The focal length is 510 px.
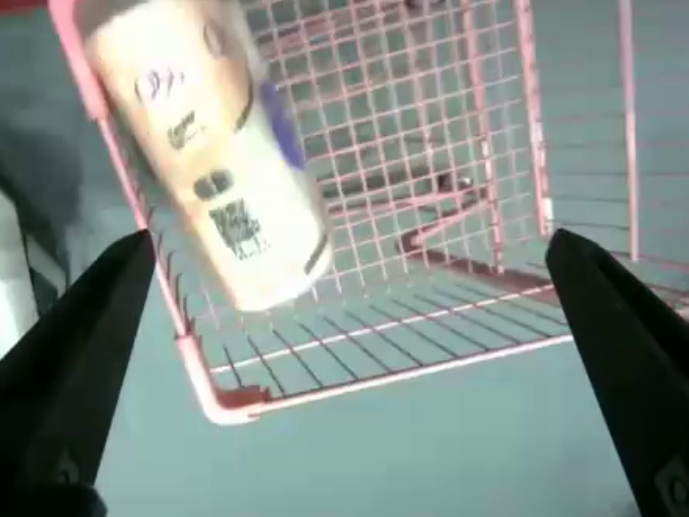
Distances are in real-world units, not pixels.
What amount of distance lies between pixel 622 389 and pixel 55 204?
0.79 meters

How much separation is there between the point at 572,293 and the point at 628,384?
2.8cm

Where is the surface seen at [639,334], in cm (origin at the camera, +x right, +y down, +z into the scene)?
(5.2, 1.4, 9.5)

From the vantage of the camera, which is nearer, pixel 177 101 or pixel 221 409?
pixel 177 101

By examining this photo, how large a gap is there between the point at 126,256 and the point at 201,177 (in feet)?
0.71

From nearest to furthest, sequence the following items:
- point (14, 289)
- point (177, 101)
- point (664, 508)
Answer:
point (664, 508) → point (177, 101) → point (14, 289)

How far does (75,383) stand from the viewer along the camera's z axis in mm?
83

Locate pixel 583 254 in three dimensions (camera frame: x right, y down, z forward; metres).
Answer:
(0.052, -0.001, 0.117)

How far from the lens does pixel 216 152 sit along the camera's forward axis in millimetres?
321

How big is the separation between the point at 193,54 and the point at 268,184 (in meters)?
0.09

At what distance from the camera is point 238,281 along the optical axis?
351 mm

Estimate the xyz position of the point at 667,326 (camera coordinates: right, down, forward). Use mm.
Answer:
(60, 13, 99)

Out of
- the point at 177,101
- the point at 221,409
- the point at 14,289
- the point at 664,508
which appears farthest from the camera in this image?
the point at 14,289

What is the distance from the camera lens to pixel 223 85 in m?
0.32

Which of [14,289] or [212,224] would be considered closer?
[212,224]

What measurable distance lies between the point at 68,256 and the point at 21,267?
11.3cm

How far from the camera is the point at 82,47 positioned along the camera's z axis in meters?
0.30

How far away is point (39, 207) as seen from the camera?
2.345ft

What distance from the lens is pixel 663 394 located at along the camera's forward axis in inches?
3.48

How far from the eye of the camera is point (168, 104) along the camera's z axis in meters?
0.30

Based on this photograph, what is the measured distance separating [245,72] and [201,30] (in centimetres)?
4.2

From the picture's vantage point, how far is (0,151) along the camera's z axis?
678mm

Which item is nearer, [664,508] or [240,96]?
[664,508]
